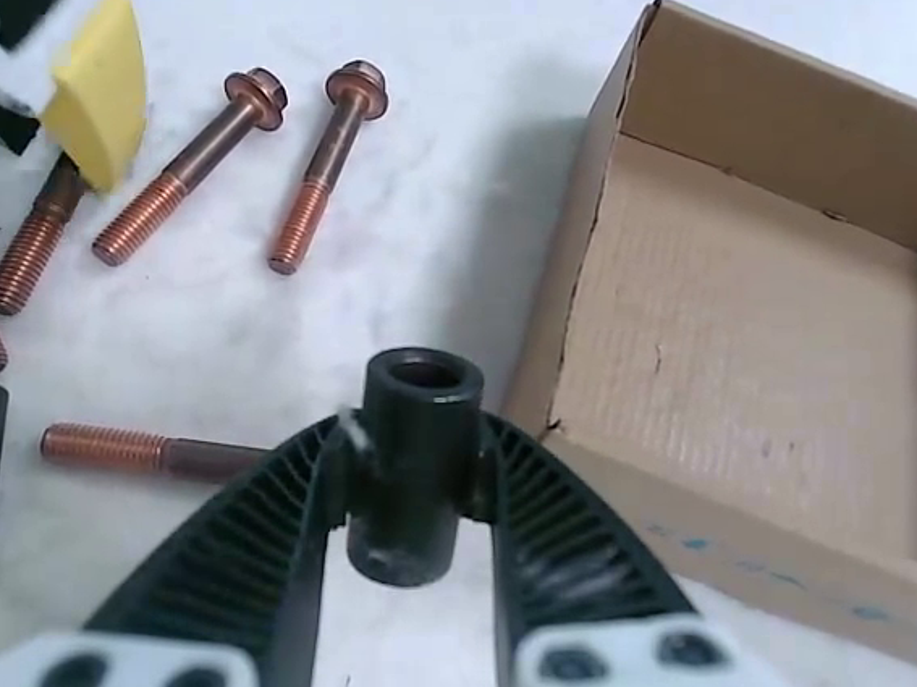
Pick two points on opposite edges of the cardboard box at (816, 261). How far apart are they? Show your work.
Physical size ≈ 15.7 cm
Endpoints: (704, 580), (878, 87)
Apparent size = sqrt((878 - 704)^2 + (580 - 87)^2) = 523 px
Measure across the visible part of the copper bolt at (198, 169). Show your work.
Physical size ≈ 7.5 cm
Endpoints: (123, 262), (274, 76)
Apparent size = sqrt((274 - 123)^2 + (262 - 76)^2) = 240 px
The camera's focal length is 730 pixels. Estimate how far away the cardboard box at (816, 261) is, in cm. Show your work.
Distance from the camera = focal length * physical size / apparent size = 730 * 15.7 / 523 = 21.9 cm
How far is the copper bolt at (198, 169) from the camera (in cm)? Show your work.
Distance from the camera = focal length * physical size / apparent size = 730 * 7.5 / 240 = 22.8 cm
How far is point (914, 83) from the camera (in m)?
0.34
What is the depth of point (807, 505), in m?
0.21
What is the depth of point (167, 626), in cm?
8.3
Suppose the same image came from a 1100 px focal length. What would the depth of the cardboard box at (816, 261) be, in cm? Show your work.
Distance from the camera = focal length * physical size / apparent size = 1100 * 15.7 / 523 = 33.0 cm
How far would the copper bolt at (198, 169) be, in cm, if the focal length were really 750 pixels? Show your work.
Distance from the camera = focal length * physical size / apparent size = 750 * 7.5 / 240 = 23.4 cm
